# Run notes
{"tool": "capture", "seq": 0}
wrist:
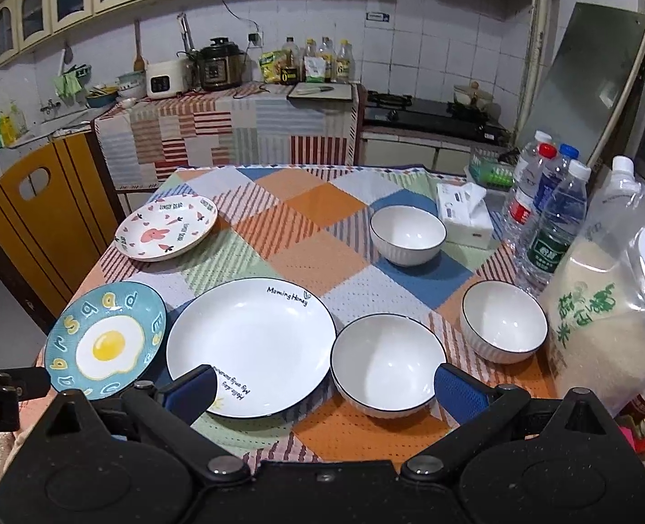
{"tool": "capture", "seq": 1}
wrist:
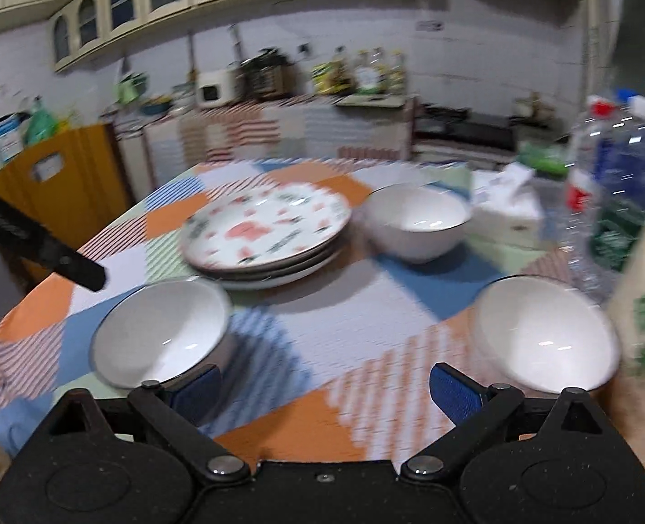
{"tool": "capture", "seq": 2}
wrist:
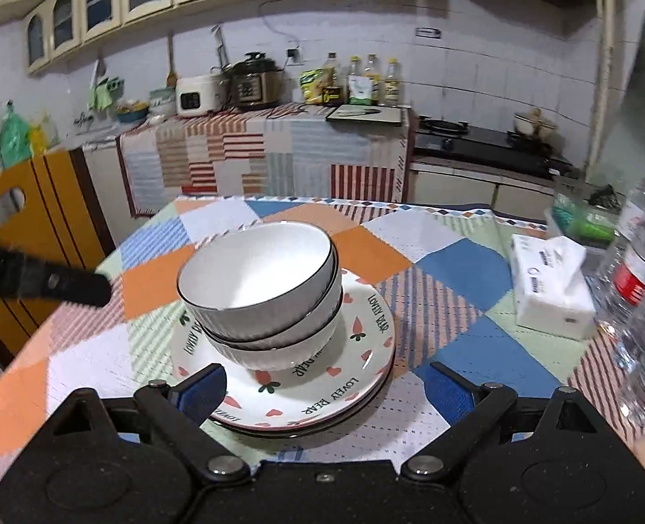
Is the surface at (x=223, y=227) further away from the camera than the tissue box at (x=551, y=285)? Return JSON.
{"value": true}
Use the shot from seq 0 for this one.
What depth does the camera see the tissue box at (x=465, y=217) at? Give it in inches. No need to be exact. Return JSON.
{"value_in": 22}
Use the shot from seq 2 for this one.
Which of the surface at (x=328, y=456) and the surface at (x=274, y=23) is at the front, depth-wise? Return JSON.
{"value": "surface at (x=328, y=456)"}
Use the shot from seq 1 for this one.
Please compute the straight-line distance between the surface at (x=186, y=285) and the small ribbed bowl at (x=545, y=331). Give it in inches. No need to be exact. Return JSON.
{"value_in": 12}
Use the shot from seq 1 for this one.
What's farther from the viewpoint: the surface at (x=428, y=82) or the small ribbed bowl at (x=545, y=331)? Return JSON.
{"value": "surface at (x=428, y=82)"}
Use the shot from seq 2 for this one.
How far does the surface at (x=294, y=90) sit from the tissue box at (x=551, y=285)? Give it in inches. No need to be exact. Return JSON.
{"value_in": 62}
